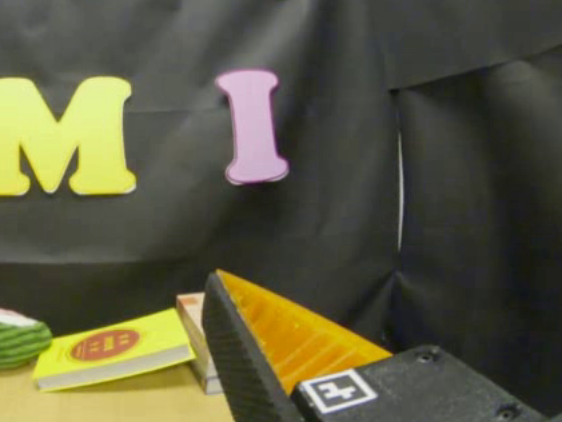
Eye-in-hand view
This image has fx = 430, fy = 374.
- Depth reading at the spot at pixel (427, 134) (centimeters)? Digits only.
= 99.7
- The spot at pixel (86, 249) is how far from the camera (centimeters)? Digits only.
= 85.5
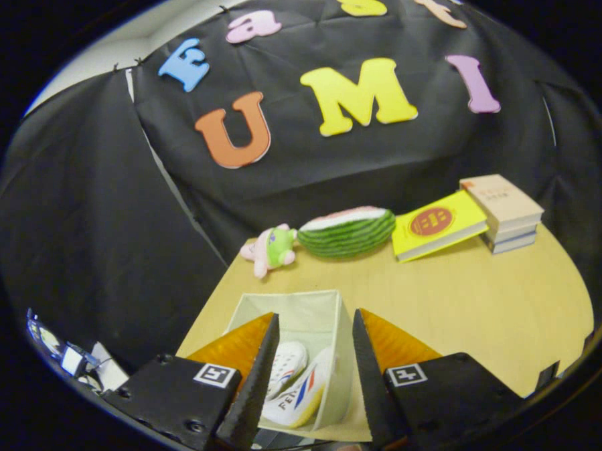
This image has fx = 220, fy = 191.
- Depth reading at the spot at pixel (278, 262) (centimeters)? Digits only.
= 62.8
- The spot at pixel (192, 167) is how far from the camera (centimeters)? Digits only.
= 80.3
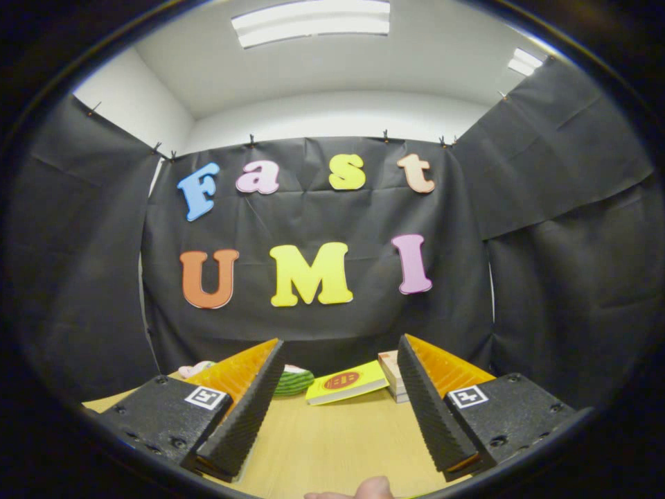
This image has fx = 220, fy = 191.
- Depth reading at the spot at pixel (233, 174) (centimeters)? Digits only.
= 103.5
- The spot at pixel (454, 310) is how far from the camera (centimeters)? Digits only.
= 85.8
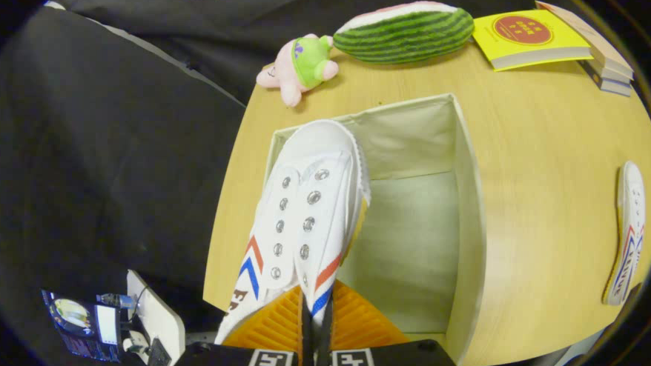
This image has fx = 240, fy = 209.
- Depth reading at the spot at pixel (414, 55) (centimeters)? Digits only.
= 36.5
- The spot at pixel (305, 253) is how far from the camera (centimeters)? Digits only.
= 12.3
